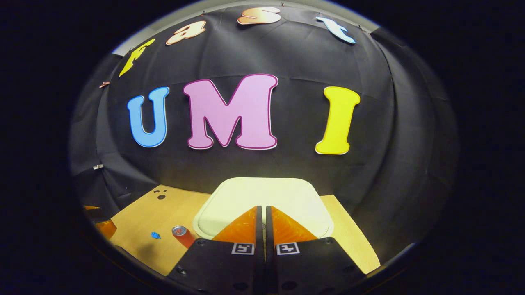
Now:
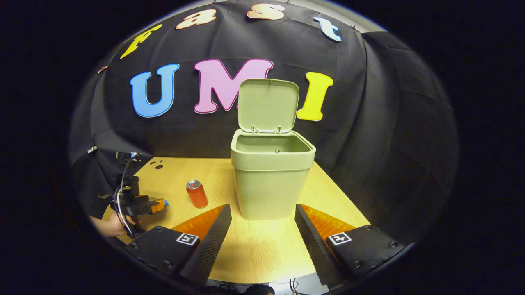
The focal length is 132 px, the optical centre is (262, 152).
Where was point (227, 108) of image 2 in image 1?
[224, 143]
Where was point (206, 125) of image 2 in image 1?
[205, 161]
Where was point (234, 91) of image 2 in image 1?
[231, 121]
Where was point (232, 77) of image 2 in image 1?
[226, 102]
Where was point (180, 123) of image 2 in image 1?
[177, 157]
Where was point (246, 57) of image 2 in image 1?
[242, 74]
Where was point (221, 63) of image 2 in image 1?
[212, 84]
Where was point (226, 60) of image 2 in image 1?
[218, 80]
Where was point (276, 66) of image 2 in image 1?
[282, 82]
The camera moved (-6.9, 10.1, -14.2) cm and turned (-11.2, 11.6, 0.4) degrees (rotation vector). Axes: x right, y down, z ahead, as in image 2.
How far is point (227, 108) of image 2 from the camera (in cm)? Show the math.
Same point in image 1: (224, 143)
Lens distortion: too large to triangulate
Estimated depth ≈ 56.2 cm
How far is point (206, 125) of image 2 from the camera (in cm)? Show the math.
Same point in image 1: (205, 161)
Lens distortion: too large to triangulate
Estimated depth ≈ 60.3 cm
